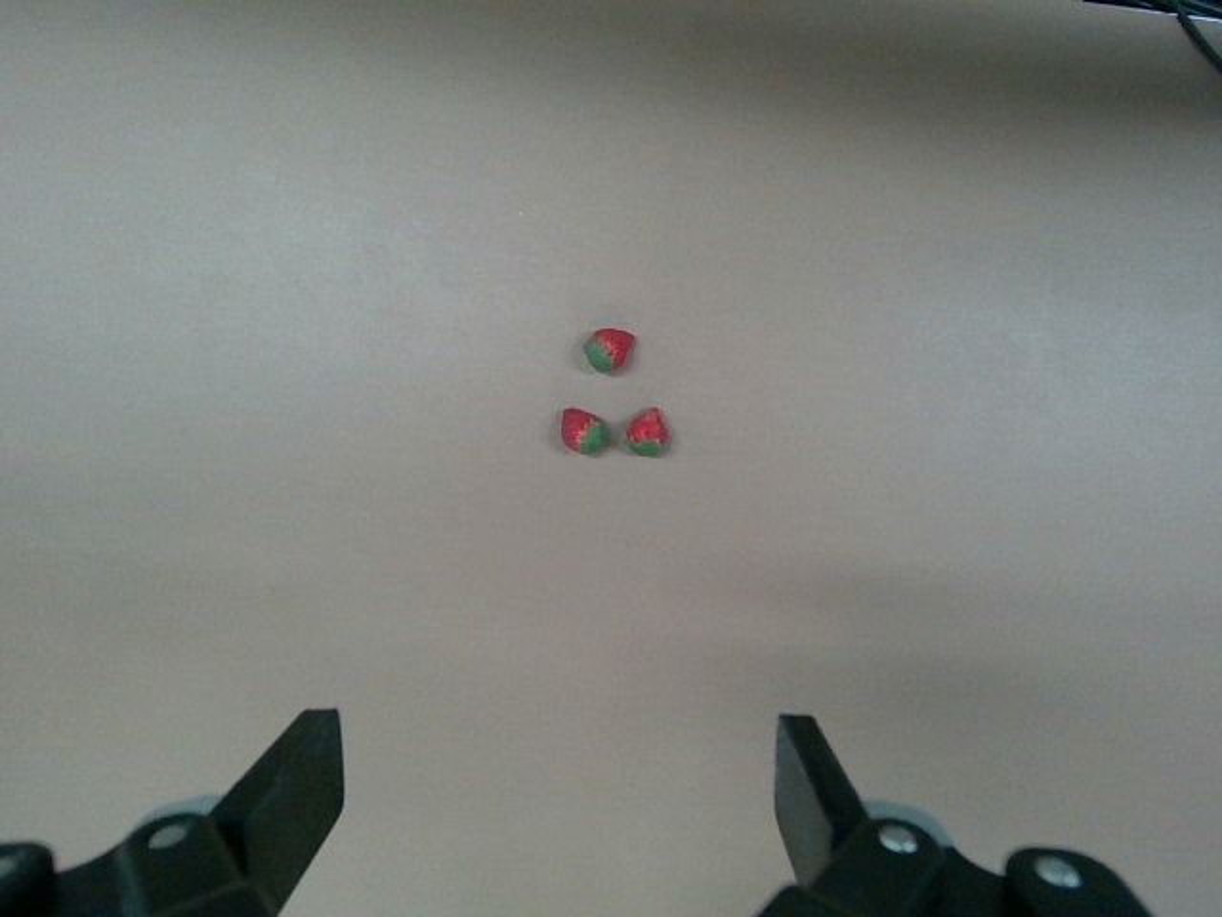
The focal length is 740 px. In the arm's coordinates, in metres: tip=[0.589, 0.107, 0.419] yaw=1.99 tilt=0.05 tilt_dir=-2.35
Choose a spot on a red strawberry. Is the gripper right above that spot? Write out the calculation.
Red strawberry: at (646, 434)
Going straight down, the gripper lands at: (607, 499)
Error right in the picture ≈ 0.031 m
Error up in the picture ≈ 0.052 m
Picture right, in the arm's axes = (cos(yaw), sin(yaw)) = (cos(1.99), sin(1.99)) = (-0.407, 0.913)
Picture up, in the arm's axes = (-sin(yaw), cos(yaw)) = (-0.913, -0.407)
Move = error right × picture right + error up × picture up = 0.031 × (-0.407, 0.913) + 0.052 × (-0.913, -0.407) = (-0.060, 0.007) m
New position = tip + move = (0.589, 0.107) + (-0.060, 0.007) = (0.529, 0.114) m
Length of the move = √((-0.060)² + 0.007²) = 0.060 m
Lined up (within 0.02 m)? 0.060 ≥ 0.02, so no
